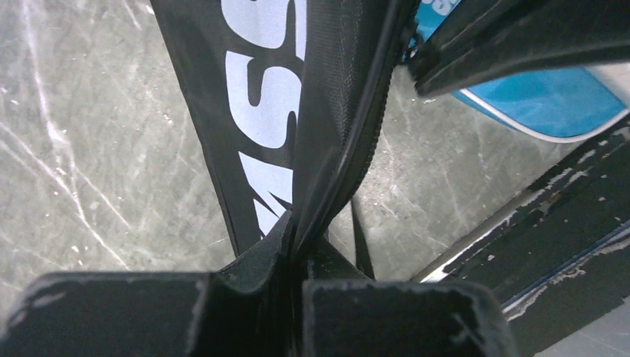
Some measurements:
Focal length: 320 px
Q1. What is the distance between the camera and the spot at pixel 476,98? Write numbers in words.
A1. Eighteen centimetres

Q2. Identify the one closer to the camera: the spot at pixel 497,279 or the spot at pixel 286,221.
A2. The spot at pixel 286,221

Q3. Is the spot at pixel 518,124 farther from the camera than the spot at pixel 178,297?
A3. Yes

Q4. How far back from the lens is the spot at pixel 538,27? Write numbers in words.
A4. Six centimetres

Q5. what depth is the spot at pixel 188,40 at
Write numbers in words.
A5. Eighteen centimetres

